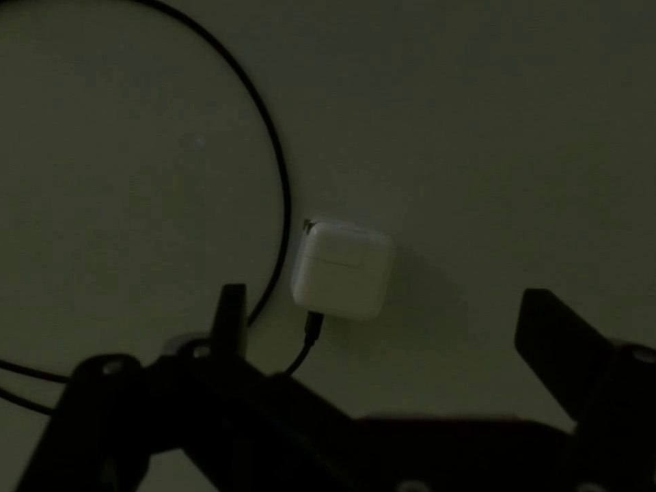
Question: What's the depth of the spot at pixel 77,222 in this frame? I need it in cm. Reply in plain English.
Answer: The camera sees the spot at pixel 77,222 at a depth of 25.4 cm.

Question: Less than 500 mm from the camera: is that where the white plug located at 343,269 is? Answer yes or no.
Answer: Yes.

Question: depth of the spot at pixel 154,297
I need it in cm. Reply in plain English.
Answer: Relative to the camera, the spot at pixel 154,297 sits at a depth of 26.8 cm.

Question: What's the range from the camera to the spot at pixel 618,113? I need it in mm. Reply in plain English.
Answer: From the lens, the spot at pixel 618,113 is about 292 mm away.

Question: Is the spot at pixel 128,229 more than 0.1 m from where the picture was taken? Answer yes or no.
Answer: Yes.

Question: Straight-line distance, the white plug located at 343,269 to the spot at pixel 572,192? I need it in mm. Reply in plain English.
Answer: distance from the white plug located at 343,269 to the spot at pixel 572,192 is roughly 146 mm

